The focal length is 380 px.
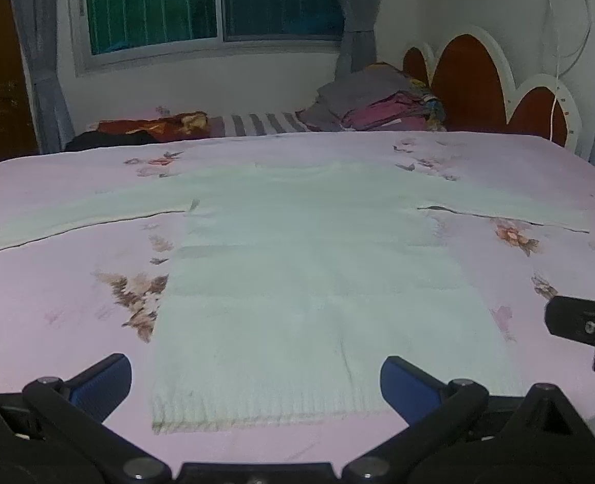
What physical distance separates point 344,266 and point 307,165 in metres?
0.338

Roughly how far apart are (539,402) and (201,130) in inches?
64.33

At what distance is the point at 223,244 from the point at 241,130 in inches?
61.60

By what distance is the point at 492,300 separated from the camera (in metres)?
0.417

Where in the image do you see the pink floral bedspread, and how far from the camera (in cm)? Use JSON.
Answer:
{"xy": [25, 289], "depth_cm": 39.2}

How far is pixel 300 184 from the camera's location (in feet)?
2.187

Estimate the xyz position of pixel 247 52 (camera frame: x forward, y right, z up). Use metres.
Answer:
(2.074, -0.271, 1.136)

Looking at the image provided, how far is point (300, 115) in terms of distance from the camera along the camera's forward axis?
214.6 centimetres

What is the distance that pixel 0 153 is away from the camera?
6.191ft

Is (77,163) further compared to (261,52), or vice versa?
(261,52)

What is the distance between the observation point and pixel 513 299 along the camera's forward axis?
419 mm

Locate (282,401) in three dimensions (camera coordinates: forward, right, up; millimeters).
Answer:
(295, -11, -131)

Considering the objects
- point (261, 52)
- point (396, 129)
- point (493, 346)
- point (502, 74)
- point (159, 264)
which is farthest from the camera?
point (261, 52)

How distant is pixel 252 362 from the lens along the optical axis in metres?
0.329

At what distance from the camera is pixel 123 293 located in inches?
15.82

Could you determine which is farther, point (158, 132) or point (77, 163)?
point (158, 132)

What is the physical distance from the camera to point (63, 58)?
5.827ft

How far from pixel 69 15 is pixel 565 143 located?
255.1 centimetres
